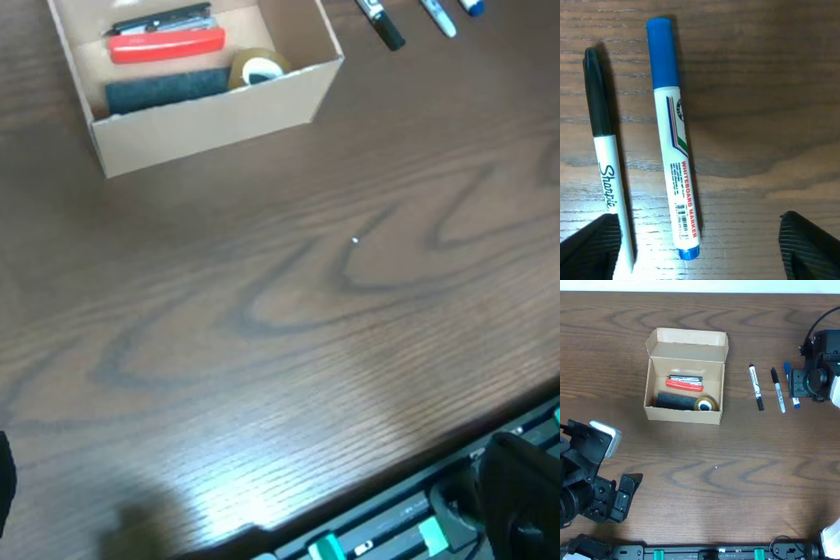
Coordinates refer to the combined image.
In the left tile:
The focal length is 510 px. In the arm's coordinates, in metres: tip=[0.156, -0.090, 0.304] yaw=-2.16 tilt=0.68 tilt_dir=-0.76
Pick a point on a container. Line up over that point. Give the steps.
Container: at (209, 116)
Where the gripper would land: (184, 406)
Error right in the image ≈ 0.009 m
Error up in the image ≈ 0.213 m
Image right, in the arm's axes = (cos(yaw), sin(yaw)) = (cos(-2.16), sin(-2.16)) = (-0.556, -0.831)
Image up, in the arm's axes = (-sin(yaw), cos(yaw)) = (0.831, -0.556)
Move = error right × image right + error up × image up = 0.009 × (-0.556, -0.831) + 0.213 × (0.831, -0.556) = (0.172, -0.126) m
Goal = tip + move = (0.156, -0.090) + (0.172, -0.126) = (0.328, -0.216) m
Length of the move = √(0.172² + (-0.126)²) = 0.213 m
Lined up to begin with (within 0.02 m)? 0.213 ≥ 0.02, so no
